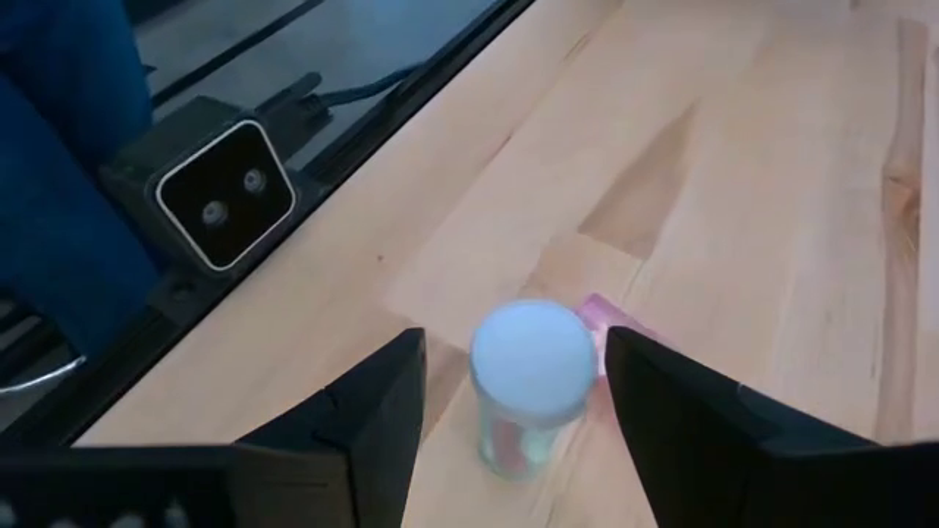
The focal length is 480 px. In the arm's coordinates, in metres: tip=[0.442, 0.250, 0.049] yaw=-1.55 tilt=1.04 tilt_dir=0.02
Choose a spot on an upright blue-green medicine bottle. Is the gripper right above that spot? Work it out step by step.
Upright blue-green medicine bottle: at (531, 385)
Where the gripper would land: (525, 344)
Offset right in the image: about 0.000 m
Offset up in the image: about -0.013 m
Image right, in the arm's axes = (cos(yaw), sin(yaw)) = (cos(-1.55), sin(-1.55)) = (0.021, -1.000)
Image up, in the arm's axes = (-sin(yaw), cos(yaw)) = (1.000, 0.021)
Move = offset right * image right + offset up * image up = 0.000 * (0.021, -1.000) + (-0.013) * (1.000, 0.021) = (-0.013, 0.000) m
New position = tip + move = (0.442, 0.250) + (-0.013, 0.000) = (0.429, 0.250) m
Distance to move = sqrt((-0.013)^2 + 0.000^2) = 0.013 m
Lined up (within 0.02 m)? 0.013 < 0.02, so yes
